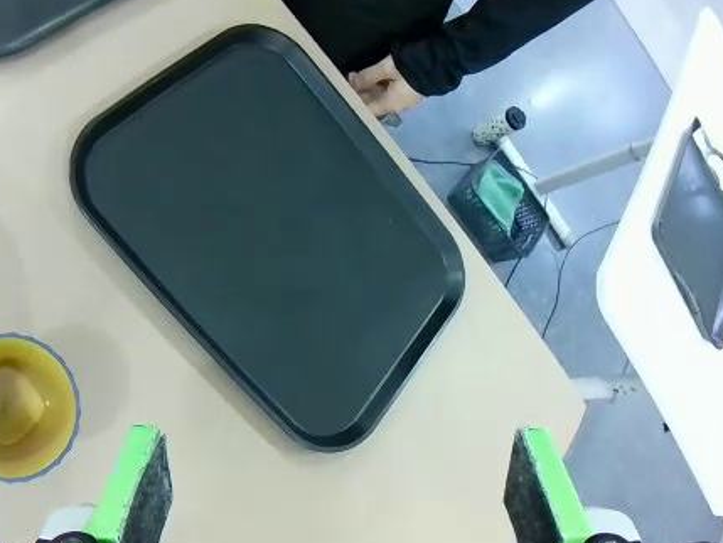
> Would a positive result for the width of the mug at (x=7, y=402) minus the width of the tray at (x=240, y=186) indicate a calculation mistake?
yes
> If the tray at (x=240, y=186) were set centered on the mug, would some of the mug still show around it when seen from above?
no
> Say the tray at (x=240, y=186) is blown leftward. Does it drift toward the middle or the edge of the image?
the edge
